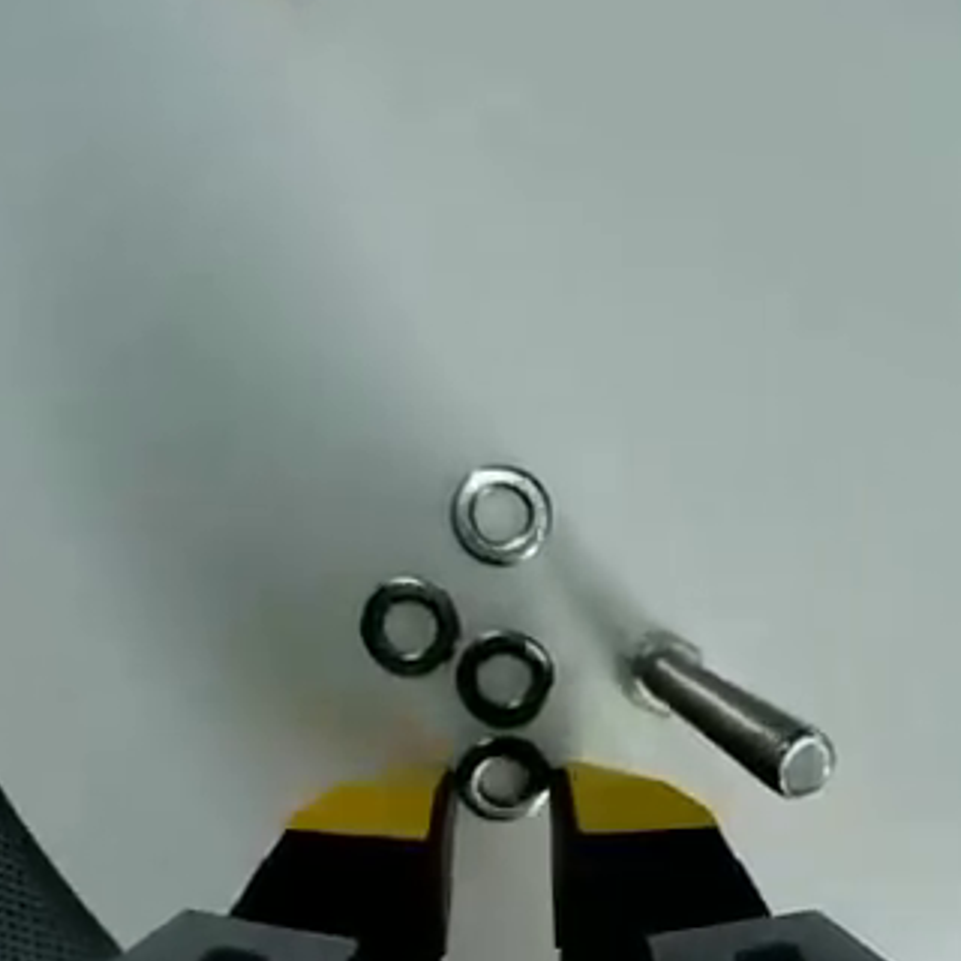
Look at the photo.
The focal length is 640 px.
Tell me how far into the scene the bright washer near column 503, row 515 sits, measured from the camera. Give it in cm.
12.5 cm.
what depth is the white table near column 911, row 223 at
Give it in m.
0.132 m.
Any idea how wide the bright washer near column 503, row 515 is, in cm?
1.9 cm.
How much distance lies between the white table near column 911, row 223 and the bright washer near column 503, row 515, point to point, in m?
0.138 m.
